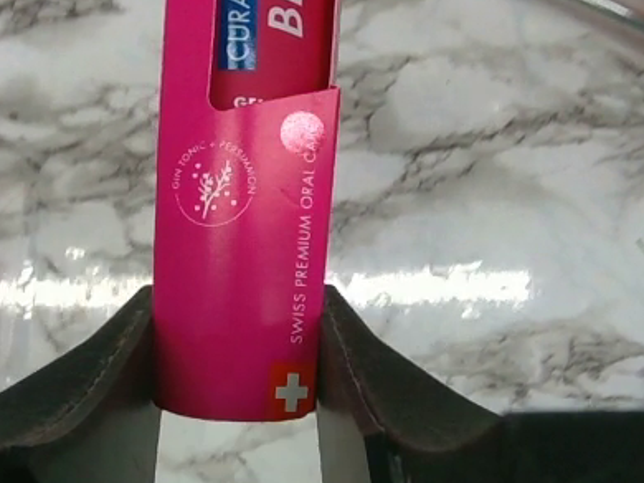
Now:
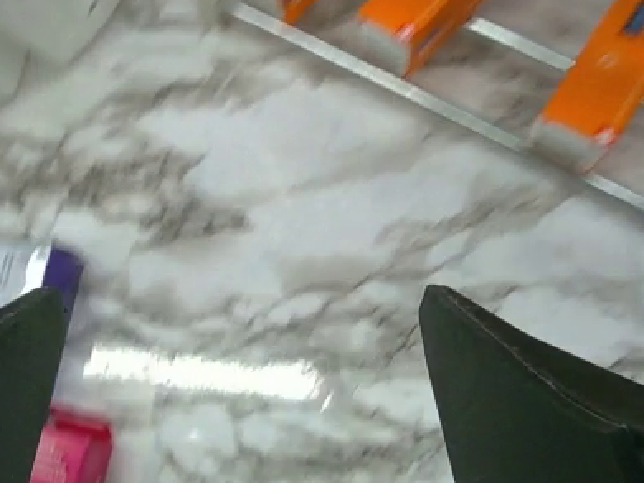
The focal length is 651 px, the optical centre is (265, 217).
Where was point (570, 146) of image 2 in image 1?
out of view
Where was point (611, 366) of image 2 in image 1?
[504, 129]
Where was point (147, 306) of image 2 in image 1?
[4, 103]
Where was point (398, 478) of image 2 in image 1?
hidden
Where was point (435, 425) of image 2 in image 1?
[340, 199]
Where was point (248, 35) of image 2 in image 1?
out of view
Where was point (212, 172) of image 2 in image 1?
out of view
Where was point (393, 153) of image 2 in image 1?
out of view
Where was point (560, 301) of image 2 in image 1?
[454, 70]
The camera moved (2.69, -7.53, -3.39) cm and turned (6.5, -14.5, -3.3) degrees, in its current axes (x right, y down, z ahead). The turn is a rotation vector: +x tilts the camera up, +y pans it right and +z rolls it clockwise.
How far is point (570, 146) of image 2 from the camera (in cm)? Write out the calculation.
Same point in image 1: out of view, so can't triangulate
Estimated depth ≈ 31.7 cm
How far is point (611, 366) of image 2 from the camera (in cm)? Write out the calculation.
Same point in image 1: (504, 129)
Lens distortion: small
Corrected for the turn = (504, 129) rotated by (-6.5, 14.5, 3.3) degrees = (715, 218)
Disparity in y = 218 − 366 = -148 px
Pixels from centre = 218 − 217 = 1 px
Depth = (focal length × move down − pixels from centre × move ahead) / disparity = (651 × (-7.53) − 1 × (-3.39)) / (-148) = (-4902.03 − (-3.39)) / (-148) = -4898.64 / (-148) = 33.1 cm
